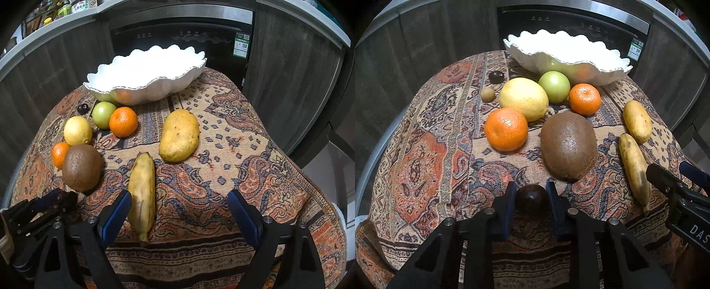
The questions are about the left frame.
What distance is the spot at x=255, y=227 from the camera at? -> about 64 mm
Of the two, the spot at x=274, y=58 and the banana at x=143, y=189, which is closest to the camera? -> the banana at x=143, y=189
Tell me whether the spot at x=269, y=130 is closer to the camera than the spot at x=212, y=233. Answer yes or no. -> no
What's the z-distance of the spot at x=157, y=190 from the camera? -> about 149 mm
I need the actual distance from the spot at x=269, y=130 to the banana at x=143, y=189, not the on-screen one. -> about 567 mm
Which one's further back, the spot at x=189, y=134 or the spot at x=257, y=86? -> the spot at x=257, y=86
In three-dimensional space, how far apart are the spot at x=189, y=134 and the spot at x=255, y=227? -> about 122 mm
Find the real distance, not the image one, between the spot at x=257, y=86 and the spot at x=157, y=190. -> about 463 mm
